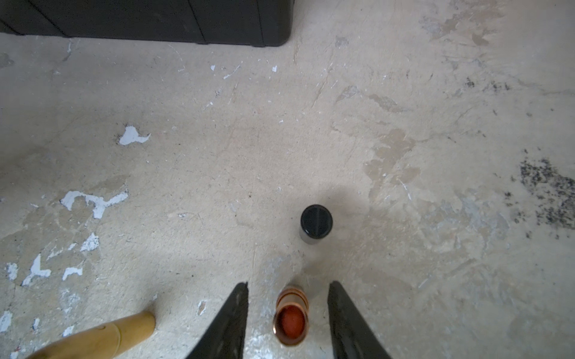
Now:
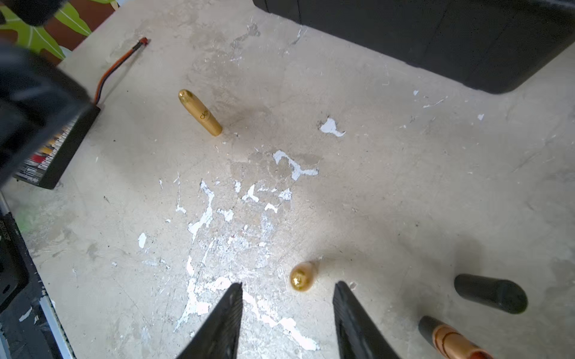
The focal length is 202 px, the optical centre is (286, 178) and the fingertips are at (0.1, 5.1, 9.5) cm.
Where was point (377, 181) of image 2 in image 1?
[198, 171]
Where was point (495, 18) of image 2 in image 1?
out of view
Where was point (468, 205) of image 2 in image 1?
[289, 151]
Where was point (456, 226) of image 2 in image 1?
[285, 177]
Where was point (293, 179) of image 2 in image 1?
[96, 219]
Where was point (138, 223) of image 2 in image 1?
out of view
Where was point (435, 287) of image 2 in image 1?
[285, 250]
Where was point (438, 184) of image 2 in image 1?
[258, 144]
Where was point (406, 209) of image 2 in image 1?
[235, 185]
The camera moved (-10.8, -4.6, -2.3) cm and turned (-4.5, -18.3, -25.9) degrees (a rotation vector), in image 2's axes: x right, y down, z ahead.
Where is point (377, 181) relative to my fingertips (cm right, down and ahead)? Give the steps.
Match in image 1: (198, 171)
Lens distortion: small
Corrected for the turn = (198, 171) rotated by (4.5, 18.3, 25.9) degrees = (279, 135)
Parallax in x = 279 - 377 = -98 px
Pixels from centre = 279 - 286 = -7 px
Depth = (focal length · move right - pixels from centre · move ahead) / parallax = (202 · (-10.8) - (-7) · (-2.3)) / (-98) = (-2181.6 - 16.1) / (-98) = -2197.7 / (-98) = 22.4 cm
Right of the camera = (x - centre x) · depth / focal length = (377 - 286) · 22.4 / 202 = 10.1 cm
Down from the camera = (y - centre y) · depth / focal length = (181 - 178) · 22.4 / 202 = 0.3 cm
From the fingertips = (right, down, depth) - fingertips = (10.1, 0.3, 22.4) - (0.1, 5.1, 9.5) = (10.0, -4.8, 12.9) cm
Would closing now pinch that exact spot? no
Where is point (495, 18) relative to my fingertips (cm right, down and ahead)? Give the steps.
Match in image 1: out of view, so can't triangulate
Depth ≈ 17.5 cm
Right of the camera ≈ 18.2 cm
Down from the camera ≈ -13.0 cm
From the fingertips = (right, down, depth) - fingertips = (18.2, -13.0, 17.5) - (0.1, 5.1, 9.5) = (18.1, -18.1, 8.0) cm
Would closing now pinch that exact spot? no
